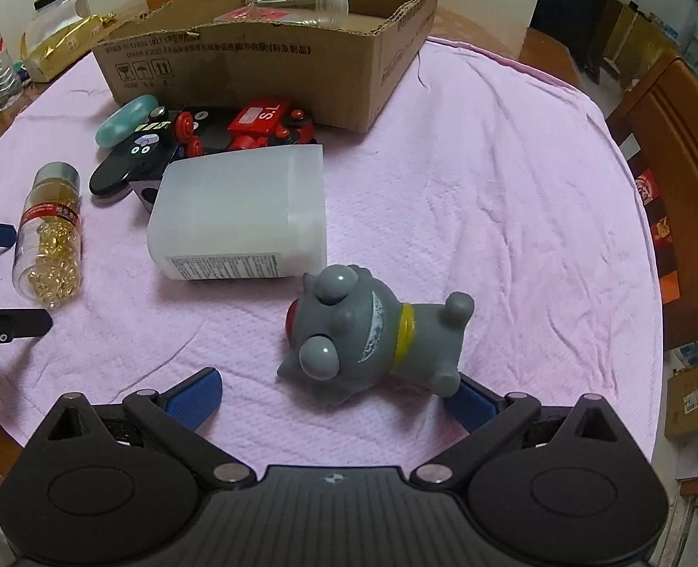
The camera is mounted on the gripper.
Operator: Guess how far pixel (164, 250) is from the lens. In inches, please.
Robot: Looks like 5.4 in.
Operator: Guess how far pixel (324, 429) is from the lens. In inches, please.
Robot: Close to 5.5 in.
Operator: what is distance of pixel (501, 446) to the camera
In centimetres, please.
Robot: Maybe 6.6 cm.
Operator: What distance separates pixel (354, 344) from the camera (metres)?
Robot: Its depth is about 0.122 m.
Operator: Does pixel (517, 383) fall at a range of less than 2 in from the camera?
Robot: No
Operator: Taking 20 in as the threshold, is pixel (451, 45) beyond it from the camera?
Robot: No
